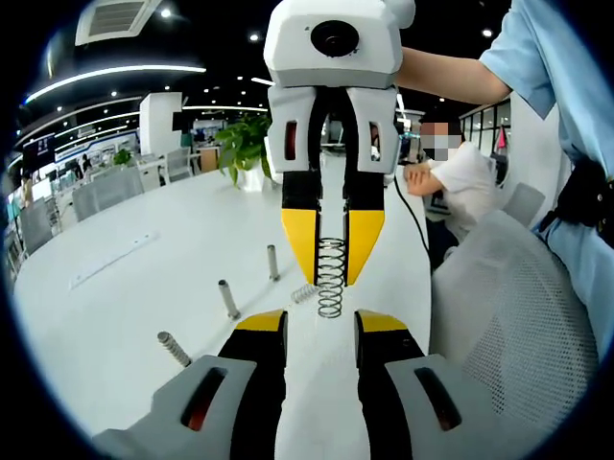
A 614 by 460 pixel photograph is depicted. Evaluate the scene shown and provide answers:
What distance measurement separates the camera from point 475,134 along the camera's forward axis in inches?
148.30

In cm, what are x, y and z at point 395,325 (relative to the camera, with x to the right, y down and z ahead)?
(3.8, 4.8, 8.3)

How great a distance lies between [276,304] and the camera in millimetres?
252

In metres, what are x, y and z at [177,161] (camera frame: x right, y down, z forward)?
(-2.102, -0.953, 2.460)

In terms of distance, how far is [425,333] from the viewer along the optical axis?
0.20m

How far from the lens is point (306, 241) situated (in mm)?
116

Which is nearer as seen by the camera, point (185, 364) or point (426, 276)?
point (185, 364)

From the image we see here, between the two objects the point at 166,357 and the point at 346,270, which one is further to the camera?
the point at 166,357

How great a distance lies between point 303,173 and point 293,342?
0.603ft

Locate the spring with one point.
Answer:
[331,296]

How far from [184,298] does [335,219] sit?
378mm

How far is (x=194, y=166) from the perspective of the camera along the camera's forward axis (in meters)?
2.95

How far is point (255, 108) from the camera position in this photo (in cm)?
540.4

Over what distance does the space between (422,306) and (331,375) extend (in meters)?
0.16

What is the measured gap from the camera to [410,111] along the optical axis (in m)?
4.99

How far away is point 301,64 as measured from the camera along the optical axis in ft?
0.28

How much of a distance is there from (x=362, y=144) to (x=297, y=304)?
8.54 inches

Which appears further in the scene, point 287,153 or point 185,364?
point 185,364
